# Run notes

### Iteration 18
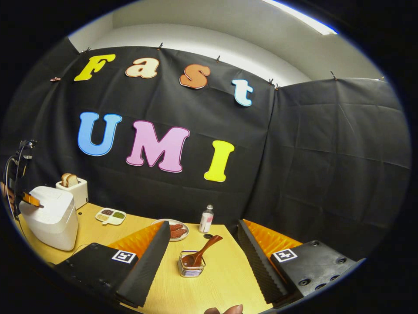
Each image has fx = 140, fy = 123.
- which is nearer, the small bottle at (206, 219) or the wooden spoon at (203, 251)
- the wooden spoon
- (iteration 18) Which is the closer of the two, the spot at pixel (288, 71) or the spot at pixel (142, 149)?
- the spot at pixel (142, 149)

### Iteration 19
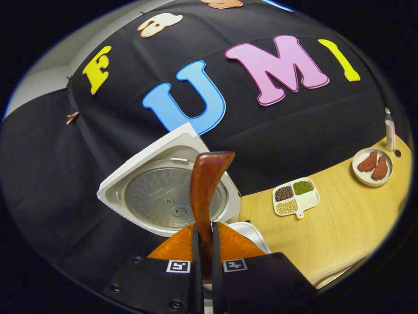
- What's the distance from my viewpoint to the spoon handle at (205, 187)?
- about 9.9 centimeters
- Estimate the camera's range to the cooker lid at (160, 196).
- about 22.7 centimeters
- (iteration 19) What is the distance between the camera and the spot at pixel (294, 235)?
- about 27.5 centimeters
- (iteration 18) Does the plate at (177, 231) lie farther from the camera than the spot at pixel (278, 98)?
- no

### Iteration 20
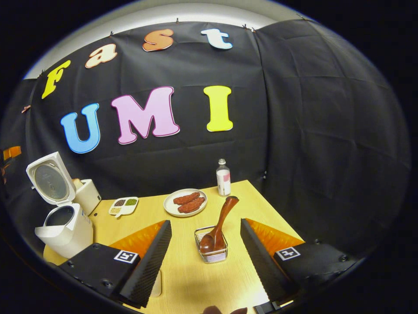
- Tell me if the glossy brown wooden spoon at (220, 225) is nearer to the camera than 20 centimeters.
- no
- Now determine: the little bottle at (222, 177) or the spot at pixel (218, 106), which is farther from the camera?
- the spot at pixel (218, 106)

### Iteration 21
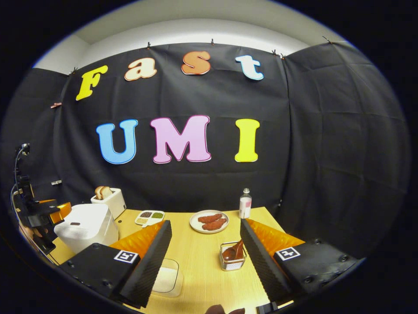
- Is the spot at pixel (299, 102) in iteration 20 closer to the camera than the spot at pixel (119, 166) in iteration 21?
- yes
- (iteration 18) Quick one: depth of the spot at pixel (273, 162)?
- about 98.3 centimeters
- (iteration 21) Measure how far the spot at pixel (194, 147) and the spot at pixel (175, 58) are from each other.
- about 77.7 centimeters
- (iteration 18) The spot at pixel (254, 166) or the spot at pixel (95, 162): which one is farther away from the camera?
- the spot at pixel (254, 166)
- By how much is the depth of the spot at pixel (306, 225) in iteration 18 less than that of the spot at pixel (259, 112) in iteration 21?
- 27.3 centimeters
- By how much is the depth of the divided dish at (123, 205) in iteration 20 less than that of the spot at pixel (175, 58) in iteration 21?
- 18.0 centimeters
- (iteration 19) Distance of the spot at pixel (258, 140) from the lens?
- about 52.7 centimeters
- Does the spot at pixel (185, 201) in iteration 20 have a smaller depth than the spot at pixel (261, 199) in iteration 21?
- yes
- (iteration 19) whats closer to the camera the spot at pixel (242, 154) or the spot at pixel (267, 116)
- the spot at pixel (267, 116)
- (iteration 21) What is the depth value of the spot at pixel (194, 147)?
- about 82.7 centimeters
